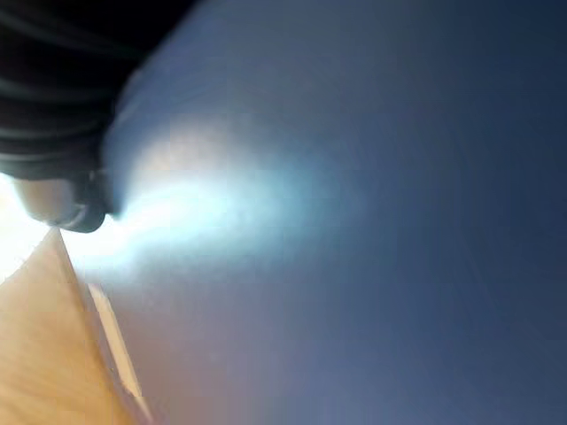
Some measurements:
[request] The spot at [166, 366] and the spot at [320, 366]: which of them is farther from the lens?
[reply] spot at [166, 366]
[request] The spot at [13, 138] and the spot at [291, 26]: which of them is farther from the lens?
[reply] spot at [13, 138]
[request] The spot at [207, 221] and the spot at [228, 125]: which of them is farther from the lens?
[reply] spot at [207, 221]
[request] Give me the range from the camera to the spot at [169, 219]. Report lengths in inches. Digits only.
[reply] 3.7
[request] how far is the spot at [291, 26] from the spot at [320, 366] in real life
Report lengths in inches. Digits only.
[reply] 2.9
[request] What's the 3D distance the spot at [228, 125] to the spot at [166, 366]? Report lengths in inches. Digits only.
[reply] 3.8
